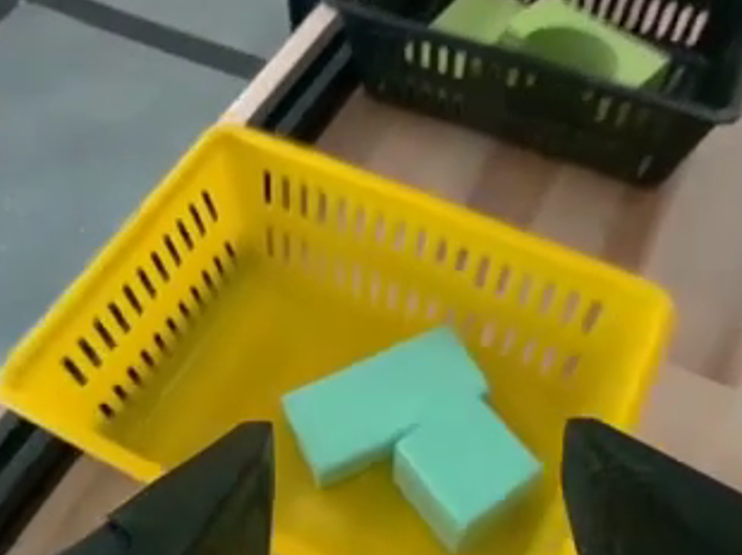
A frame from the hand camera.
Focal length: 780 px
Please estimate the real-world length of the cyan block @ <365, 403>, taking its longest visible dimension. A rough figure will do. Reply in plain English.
close to 6 cm

